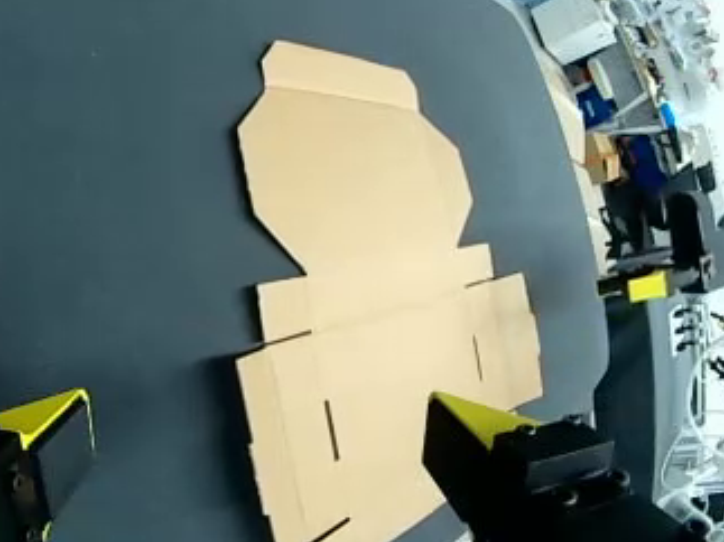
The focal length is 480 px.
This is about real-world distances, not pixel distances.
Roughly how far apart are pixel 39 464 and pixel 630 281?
50.0 centimetres

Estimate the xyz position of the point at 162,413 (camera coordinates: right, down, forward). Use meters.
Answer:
(-0.102, 0.078, 0.228)

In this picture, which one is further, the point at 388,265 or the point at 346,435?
the point at 388,265

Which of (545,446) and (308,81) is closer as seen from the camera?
(545,446)

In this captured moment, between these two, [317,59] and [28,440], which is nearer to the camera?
[28,440]

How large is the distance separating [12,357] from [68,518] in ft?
0.290

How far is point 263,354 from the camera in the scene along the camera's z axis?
27.4 centimetres

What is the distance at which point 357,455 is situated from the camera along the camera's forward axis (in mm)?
319

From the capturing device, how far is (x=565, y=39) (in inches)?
127.39

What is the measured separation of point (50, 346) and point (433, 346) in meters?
0.295

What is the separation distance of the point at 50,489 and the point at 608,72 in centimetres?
462.0

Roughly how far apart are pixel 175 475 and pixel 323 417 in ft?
0.351

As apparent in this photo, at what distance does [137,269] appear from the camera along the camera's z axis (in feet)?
0.760

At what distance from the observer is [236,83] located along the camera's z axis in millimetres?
299

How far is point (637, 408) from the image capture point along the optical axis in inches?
45.92

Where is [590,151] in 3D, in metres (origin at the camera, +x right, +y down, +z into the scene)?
(1.836, -0.873, 3.334)

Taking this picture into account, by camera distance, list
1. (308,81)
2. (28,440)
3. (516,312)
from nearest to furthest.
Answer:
1. (28,440)
2. (308,81)
3. (516,312)

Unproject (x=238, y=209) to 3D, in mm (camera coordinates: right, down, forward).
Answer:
(-76, -38, 284)

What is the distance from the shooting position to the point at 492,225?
1.671 ft

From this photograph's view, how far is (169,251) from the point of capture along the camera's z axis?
24.6cm

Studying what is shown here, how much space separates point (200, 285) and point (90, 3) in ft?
0.643

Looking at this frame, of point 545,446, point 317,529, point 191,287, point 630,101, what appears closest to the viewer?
point 545,446

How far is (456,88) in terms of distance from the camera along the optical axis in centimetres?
52.0
